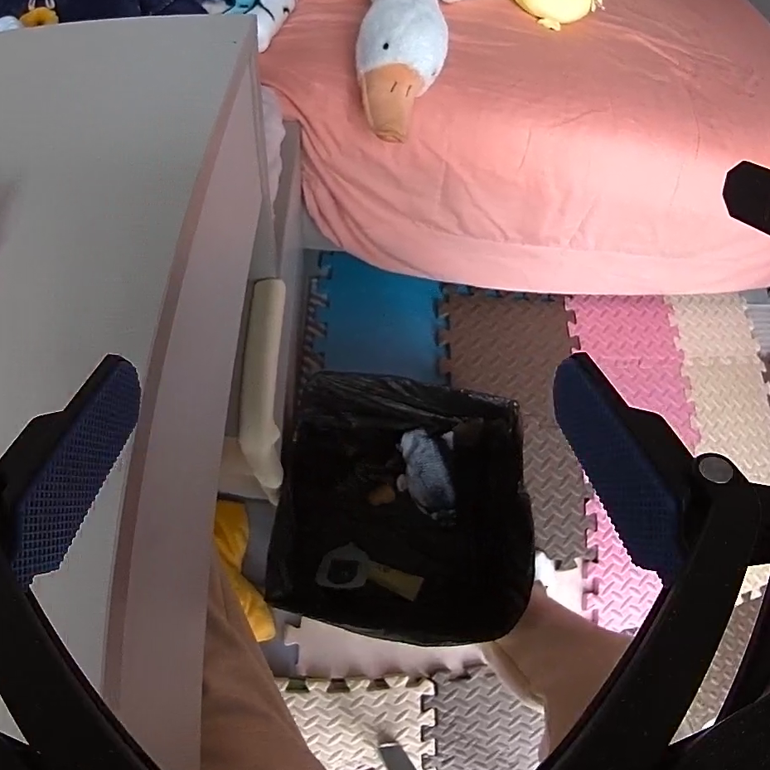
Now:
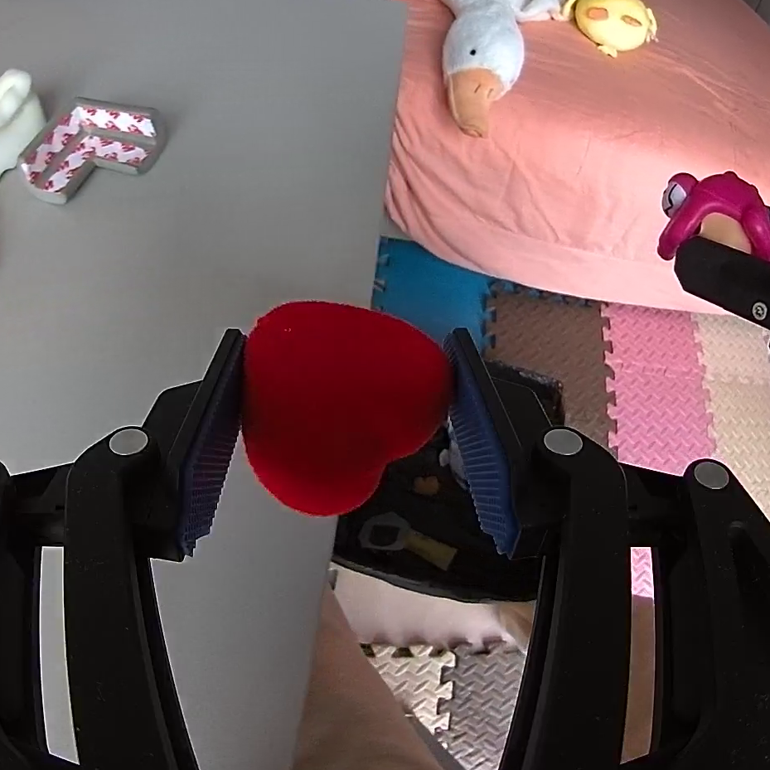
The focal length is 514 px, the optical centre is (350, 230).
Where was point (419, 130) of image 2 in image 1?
[336, 138]
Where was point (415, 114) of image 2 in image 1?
[329, 122]
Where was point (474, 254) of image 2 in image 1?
[417, 261]
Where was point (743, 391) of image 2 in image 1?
[726, 373]
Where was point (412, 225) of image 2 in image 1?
[344, 238]
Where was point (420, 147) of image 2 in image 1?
[339, 156]
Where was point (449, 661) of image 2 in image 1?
[428, 689]
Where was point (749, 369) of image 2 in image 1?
[731, 348]
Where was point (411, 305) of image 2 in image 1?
[355, 319]
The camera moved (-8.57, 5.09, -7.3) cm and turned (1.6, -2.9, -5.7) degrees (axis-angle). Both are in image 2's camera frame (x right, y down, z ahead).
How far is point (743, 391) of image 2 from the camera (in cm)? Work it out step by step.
Same point in image 1: (726, 373)
Lens distortion: too large to triangulate
Depth by eye: about 96.4 cm
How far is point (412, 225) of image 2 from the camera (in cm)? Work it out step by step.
Same point in image 1: (344, 238)
Lens distortion: small
Corrected for the turn = (344, 238) rotated by (-1.6, 2.9, 5.7) degrees = (369, 253)
Parallax in x = 369 - 412 = -43 px
Pixels from centre = 369 - 350 = 19 px
Depth = (focal length * move right - pixels from centre * move ahead) / parallax = (514 * (-8.57) - 19 * (-7.3)) / (-43) = (-4404.98 - (-138.7)) / (-43) = -4266.28 / (-43) = 99.2 cm
